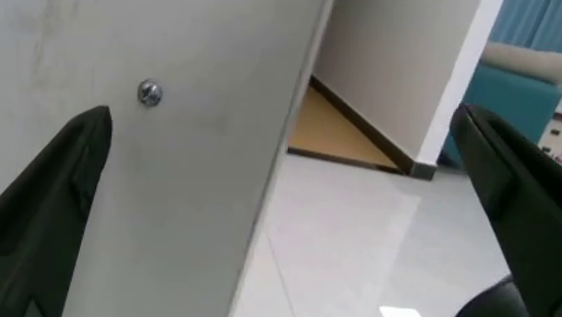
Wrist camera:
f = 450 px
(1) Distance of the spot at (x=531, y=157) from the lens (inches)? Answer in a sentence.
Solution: From the viewpoint of this photo, the spot at (x=531, y=157) is 4.1 inches away.
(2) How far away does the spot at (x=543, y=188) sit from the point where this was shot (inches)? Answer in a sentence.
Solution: The range from the camera to the spot at (x=543, y=188) is 3.8 inches.
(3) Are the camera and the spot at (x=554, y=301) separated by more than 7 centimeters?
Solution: yes
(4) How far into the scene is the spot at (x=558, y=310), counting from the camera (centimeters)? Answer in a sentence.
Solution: The depth of the spot at (x=558, y=310) is 8.8 centimeters.
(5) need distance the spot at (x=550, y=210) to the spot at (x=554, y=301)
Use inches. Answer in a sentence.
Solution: A string stretched from the spot at (x=550, y=210) to the spot at (x=554, y=301) would measure 0.7 inches.
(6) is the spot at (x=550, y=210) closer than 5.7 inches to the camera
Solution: yes
